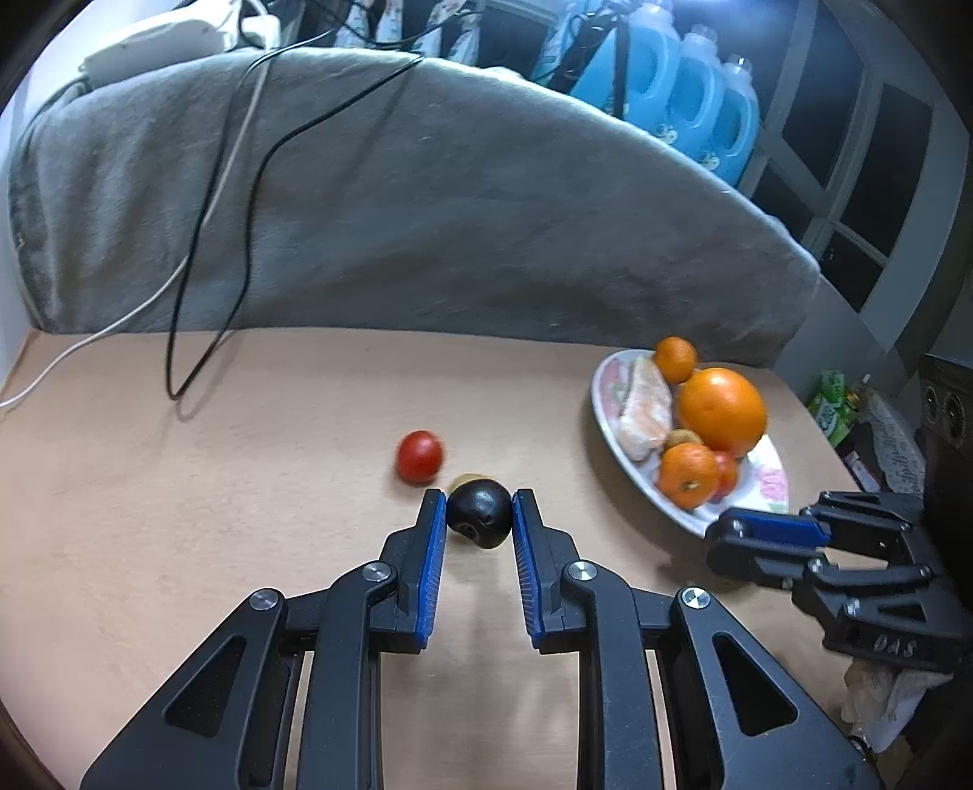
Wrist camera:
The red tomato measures 0.023 m across.
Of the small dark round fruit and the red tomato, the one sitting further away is the red tomato.
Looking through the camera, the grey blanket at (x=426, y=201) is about 0.198 m away.
